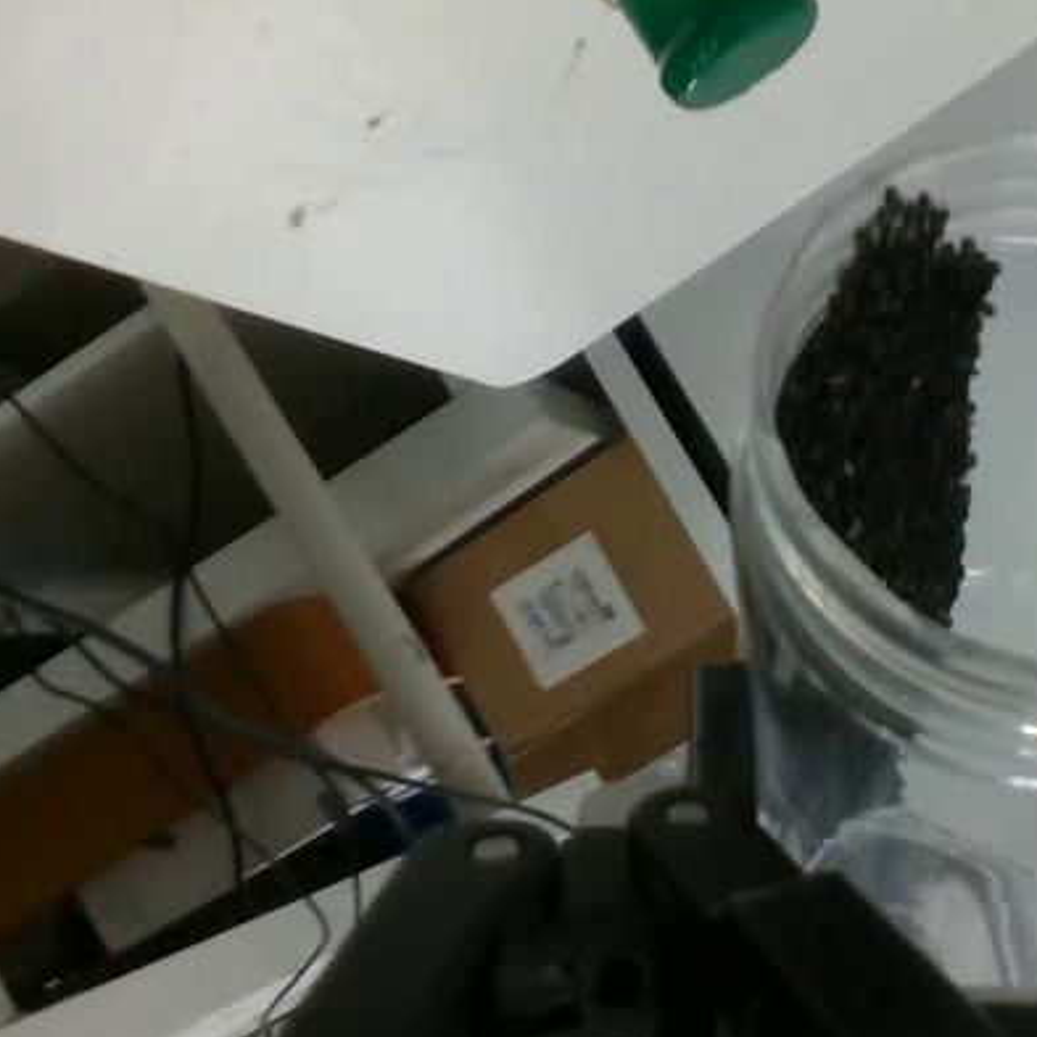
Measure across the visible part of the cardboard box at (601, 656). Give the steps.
Physical span ≈ 23.5 cm
Endpoints: (512, 512), (661, 752)
Apparent span = √((661 − 512)² + (752 − 512)²) = 282 px
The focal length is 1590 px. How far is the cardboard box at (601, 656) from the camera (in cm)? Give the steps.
Depth = focal length × physical span / apparent span = 1590 × 23.5 / 282 = 132.5 cm
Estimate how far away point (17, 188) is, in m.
0.413
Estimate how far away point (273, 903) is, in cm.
125.1
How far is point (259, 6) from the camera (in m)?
0.402
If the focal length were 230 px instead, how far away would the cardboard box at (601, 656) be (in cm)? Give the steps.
Depth = focal length × physical span / apparent span = 230 × 23.5 / 282 = 19.2 cm
